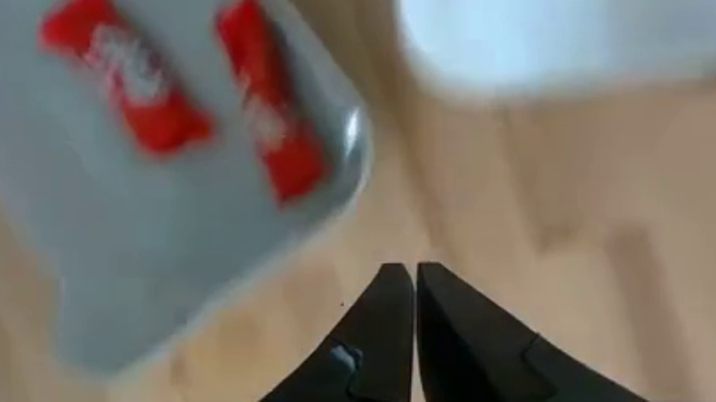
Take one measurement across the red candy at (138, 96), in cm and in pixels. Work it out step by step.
True span ≈ 8.2 cm
Edges: (65, 4), (179, 148)
Span in pixels = sqrt((179 - 65)^2 + (148 - 4)^2) = 184 px
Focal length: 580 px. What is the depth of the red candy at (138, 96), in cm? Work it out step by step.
Distance = focal length * true span / span in pixels = 580 * 8.2 / 184 = 25.8 cm
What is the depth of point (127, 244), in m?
0.262
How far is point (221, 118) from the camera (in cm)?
25.6
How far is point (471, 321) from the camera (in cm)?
8.1
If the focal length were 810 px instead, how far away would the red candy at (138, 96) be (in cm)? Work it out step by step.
Distance = focal length * true span / span in pixels = 810 * 8.2 / 184 = 36.1 cm
